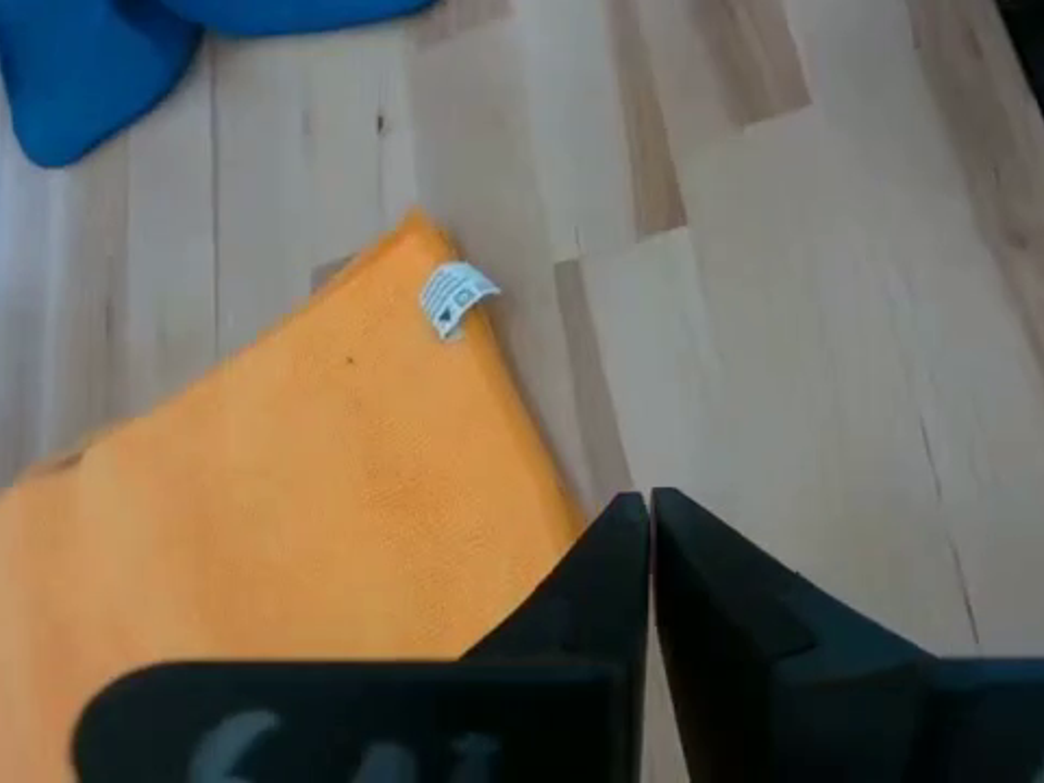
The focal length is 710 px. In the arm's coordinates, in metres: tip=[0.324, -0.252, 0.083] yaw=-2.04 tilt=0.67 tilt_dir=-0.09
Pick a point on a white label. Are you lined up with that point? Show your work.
White label: pixel (462, 286)
Spot straight below the gripper: (714, 555)
Error right in the picture ≈ -0.078 m
Error up in the picture ≈ 0.090 m
Picture right, in the arm's axes = (cos(yaw), sin(yaw)) = (cos(-2.04), sin(-2.04)) = (-0.452, -0.892)
Picture up, in the arm's axes = (-sin(yaw), cos(yaw)) = (0.892, -0.452)
Move = error right × picture right + error up × picture up = -0.078 × (-0.452, -0.892) + 0.090 × (0.892, -0.452) = (0.116, 0.029) m
Target = tip + move = (0.324, -0.252) + (0.116, 0.029) = (0.440, -0.223) m
Distance to move = √(0.116² + 0.029²) = 0.120 m
Lined up (within 0.02 m)? 0.120 ≥ 0.02, so no
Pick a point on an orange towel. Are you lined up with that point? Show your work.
Orange towel: pixel (325, 514)
Spot straight below the gripper: (714, 555)
Error right in the picture ≈ -0.132 m
Error up in the picture ≈ 0.016 m
Picture right, in the arm's axes = (cos(yaw), sin(yaw)) = (cos(-2.04), sin(-2.04)) = (-0.452, -0.892)
Picture up, in the arm's axes = (-sin(yaw), cos(yaw)) = (0.892, -0.452)
Move = error right × picture right + error up × picture up = -0.132 × (-0.452, -0.892) + 0.016 × (0.892, -0.452) = (0.074, 0.111) m
Target = tip + move = (0.324, -0.252) + (0.074, 0.111) = (0.398, -0.141) m
Distance to move = √(0.074² + 0.111²) = 0.133 m
Lined up (within 0.02 m)? 0.133 ≥ 0.02, so no
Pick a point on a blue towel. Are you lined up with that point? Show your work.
Blue towel: pixel (94, 55)
Spot straight below the gripper: (714, 555)
Error right in the picture ≈ -0.263 m
Error up in the picture ≈ 0.225 m
Picture right, in the arm's axes = (cos(yaw), sin(yaw)) = (cos(-2.04), sin(-2.04)) = (-0.452, -0.892)
Picture up, in the arm's axes = (-sin(yaw), cos(yaw)) = (0.892, -0.452)
Move = error right × picture right + error up × picture up = -0.263 × (-0.452, -0.892) + 0.225 × (0.892, -0.452) = (0.320, 0.133) m
Target = tip + move = (0.324, -0.252) + (0.320, 0.133) = (0.644, -0.119) m
Distance to move = √(0.320² + 0.133²) = 0.347 m
Lined up (within 0.02 m)? 0.347 ≥ 0.02, so no
